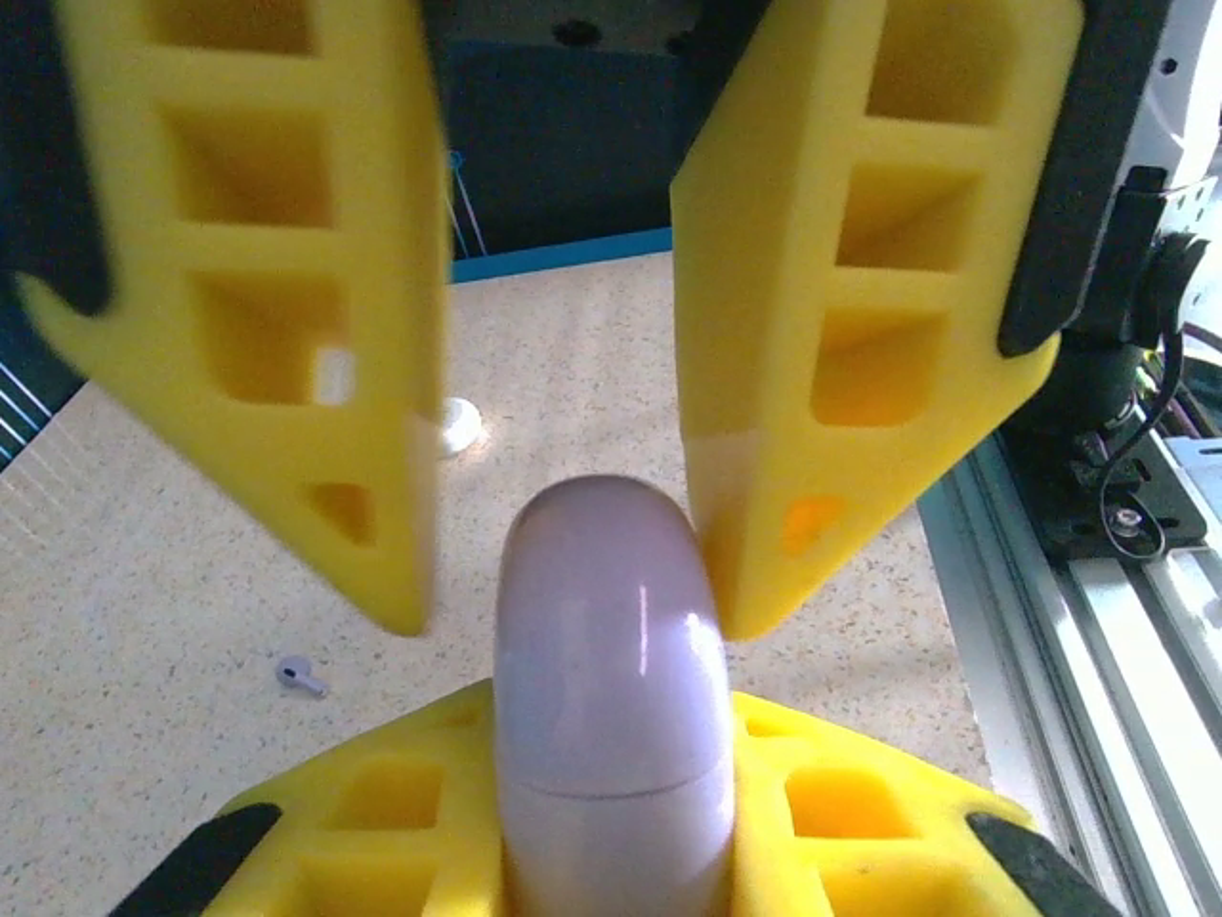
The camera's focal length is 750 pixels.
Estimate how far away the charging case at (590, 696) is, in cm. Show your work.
Real size ≈ 1.8 cm
Opposite edges: (495, 699), (730, 693)
Size in pixels = √((730 − 495)² + (699 − 693)²) = 235 px
Depth = focal length × real size ÷ size in pixels = 750 × 1.8 ÷ 235 = 5.7 cm
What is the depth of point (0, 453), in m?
0.624
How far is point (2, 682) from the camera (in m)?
0.442
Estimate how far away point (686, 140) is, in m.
0.094
